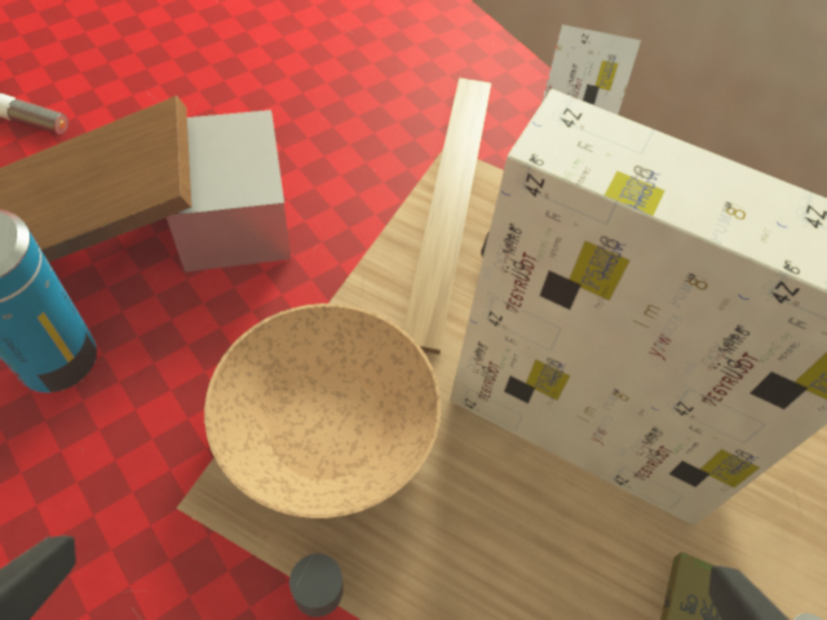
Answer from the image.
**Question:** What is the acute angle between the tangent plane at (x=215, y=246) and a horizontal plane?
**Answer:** 90°

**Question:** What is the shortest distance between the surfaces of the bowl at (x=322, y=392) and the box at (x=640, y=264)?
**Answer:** 1.3 cm

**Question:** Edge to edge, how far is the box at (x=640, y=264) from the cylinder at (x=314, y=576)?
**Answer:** 13.5 cm

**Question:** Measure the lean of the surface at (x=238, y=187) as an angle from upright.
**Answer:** 90°

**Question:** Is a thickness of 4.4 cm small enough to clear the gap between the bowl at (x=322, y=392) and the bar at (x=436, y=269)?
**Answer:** No

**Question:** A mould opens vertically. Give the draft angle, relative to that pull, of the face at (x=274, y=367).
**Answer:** 49°

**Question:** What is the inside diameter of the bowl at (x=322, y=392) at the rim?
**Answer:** 14.2 cm

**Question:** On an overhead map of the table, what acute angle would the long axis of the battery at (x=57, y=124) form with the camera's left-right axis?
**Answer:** 19°

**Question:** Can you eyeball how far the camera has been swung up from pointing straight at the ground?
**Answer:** 33°

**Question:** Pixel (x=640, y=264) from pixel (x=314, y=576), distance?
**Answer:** 24.9 cm

